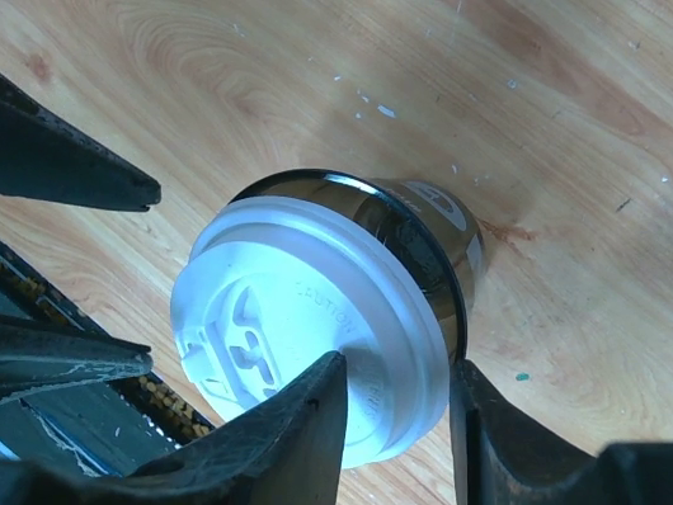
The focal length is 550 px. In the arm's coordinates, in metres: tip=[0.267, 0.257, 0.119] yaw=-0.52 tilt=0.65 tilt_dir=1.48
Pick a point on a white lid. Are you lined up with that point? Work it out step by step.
White lid: pixel (295, 289)
Going straight down, the gripper lands at: (397, 364)
Error right in the image ≈ -0.026 m
Error up in the image ≈ 0.021 m
Image right, in the arm's axes = (cos(yaw), sin(yaw)) = (cos(-0.52), sin(-0.52)) = (0.868, -0.497)
Image up, in the arm's axes = (-sin(yaw), cos(yaw)) = (0.497, 0.868)
Move = error right × image right + error up × image up = -0.026 × (0.868, -0.497) + 0.021 × (0.497, 0.868) = (-0.012, 0.031) m
Target = tip + move = (0.267, 0.257) + (-0.012, 0.031) = (0.255, 0.288) m
Length of the move = √((-0.012)² + 0.031²) = 0.033 m
Lined up (within 0.02 m)? 0.033 ≥ 0.02, so no
